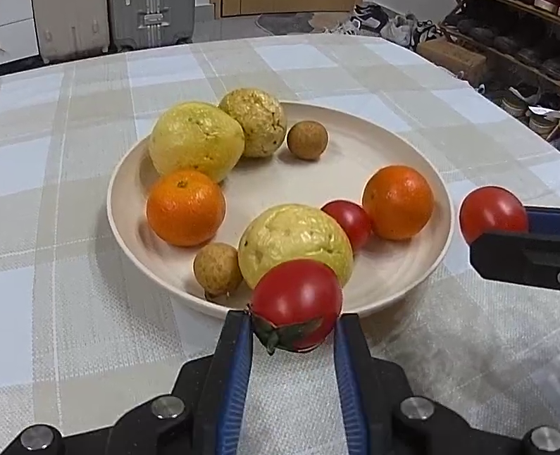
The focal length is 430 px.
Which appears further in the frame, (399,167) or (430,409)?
(399,167)

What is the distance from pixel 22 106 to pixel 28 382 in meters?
0.34

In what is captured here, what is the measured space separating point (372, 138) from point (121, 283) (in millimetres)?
214

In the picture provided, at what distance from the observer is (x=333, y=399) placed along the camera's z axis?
0.633 ft

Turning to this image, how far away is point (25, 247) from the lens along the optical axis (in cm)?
25.1

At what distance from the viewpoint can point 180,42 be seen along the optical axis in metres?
1.80

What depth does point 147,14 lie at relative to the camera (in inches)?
64.50

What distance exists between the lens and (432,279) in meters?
0.25

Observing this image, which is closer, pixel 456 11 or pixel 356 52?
pixel 356 52

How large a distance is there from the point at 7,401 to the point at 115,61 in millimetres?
446

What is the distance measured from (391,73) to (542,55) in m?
1.36

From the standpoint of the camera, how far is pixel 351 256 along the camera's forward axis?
8.31 inches

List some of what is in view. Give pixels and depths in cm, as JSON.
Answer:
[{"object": "cream plate", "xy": [351, 144], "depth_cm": 34.5}, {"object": "red tomato", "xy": [297, 303], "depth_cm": 10.8}]

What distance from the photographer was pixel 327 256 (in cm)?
19.9

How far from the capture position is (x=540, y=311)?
0.768ft

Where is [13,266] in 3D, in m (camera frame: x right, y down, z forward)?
(-0.171, 0.026, 0.239)

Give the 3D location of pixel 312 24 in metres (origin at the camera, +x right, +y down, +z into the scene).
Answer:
(0.184, -1.187, 2.337)

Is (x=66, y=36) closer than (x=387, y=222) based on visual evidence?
No
